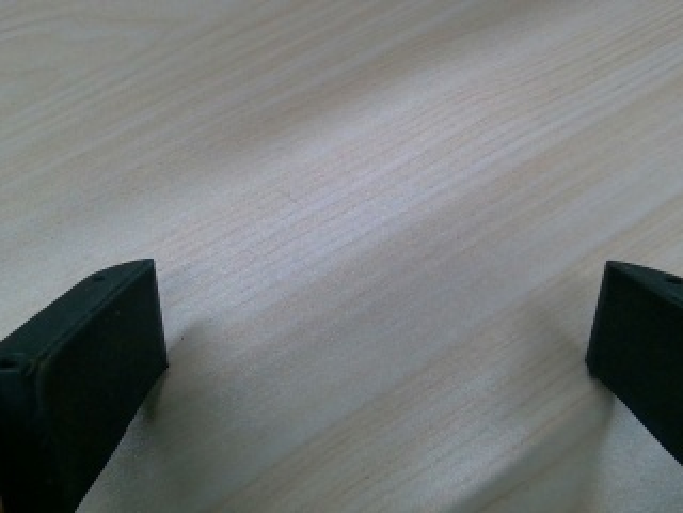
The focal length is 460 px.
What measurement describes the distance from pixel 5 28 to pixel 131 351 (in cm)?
13.3

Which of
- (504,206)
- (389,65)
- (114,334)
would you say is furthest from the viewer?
(389,65)

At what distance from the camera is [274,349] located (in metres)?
0.101

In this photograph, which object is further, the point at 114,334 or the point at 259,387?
the point at 259,387

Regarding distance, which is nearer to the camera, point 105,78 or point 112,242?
point 112,242

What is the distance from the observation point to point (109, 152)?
124 millimetres

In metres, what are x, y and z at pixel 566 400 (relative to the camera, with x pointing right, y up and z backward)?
(0.047, -0.030, -0.097)

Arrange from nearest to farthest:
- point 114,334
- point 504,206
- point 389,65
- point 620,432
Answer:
point 114,334
point 620,432
point 504,206
point 389,65

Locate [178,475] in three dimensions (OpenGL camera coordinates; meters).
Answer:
(-0.032, -0.043, -0.090)

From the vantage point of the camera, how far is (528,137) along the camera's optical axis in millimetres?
127

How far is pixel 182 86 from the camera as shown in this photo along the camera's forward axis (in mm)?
135

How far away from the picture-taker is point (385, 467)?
0.091 meters

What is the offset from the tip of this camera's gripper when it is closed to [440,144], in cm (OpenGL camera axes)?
(1.9, 3.8, -1.3)

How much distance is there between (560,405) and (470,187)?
0.055 meters

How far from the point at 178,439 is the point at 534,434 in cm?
7.2

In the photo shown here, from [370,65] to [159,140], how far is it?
6.5 centimetres

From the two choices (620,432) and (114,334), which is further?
(620,432)

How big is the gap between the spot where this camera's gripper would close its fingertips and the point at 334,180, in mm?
30

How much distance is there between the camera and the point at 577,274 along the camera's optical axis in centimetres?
11.0

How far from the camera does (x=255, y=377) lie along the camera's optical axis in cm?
9.8

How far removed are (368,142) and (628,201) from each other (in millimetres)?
69

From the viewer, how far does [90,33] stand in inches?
5.67

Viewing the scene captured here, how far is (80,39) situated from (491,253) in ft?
0.457

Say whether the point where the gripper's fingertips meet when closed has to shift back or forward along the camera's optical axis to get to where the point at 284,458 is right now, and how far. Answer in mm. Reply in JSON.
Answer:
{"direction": "back", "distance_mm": 22}

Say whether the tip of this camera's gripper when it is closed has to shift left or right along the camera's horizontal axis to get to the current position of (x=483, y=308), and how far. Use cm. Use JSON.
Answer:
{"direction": "right", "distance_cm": 2.5}

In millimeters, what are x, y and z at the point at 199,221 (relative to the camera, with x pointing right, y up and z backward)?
(-35, 9, -115)

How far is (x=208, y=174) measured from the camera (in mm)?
121
